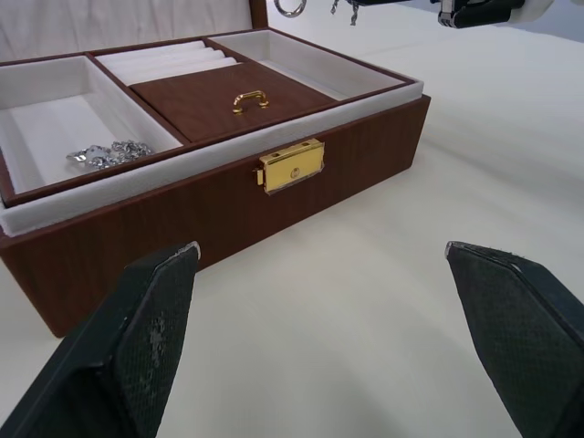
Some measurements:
### What is the depth value of the spot at pixel 151,95? Tell me briefly.
It's roughly 181 mm from the lens.

### Relative to the camera, is the spot at pixel 5,229 farther off than the spot at pixel 544,181?
No

### How far would I have to move to get from the spot at pixel 151,95 to the spot at pixel 5,229 in a straight line? Tell me briefly.
My estimate is 99 mm.

### Estimate the distance from the camera to the spot at pixel 54,195. Tell me briefly.
114 mm from the camera.

### What distance separates the spot at pixel 544,181 from the spot at pixel 54,195? Tell me briefly.
It comes to 282 mm.

### Less than 55 mm between the lens and the spot at pixel 284,396?
No

### depth of the spot at pixel 159,57
Tell me briefly.
About 241 mm.

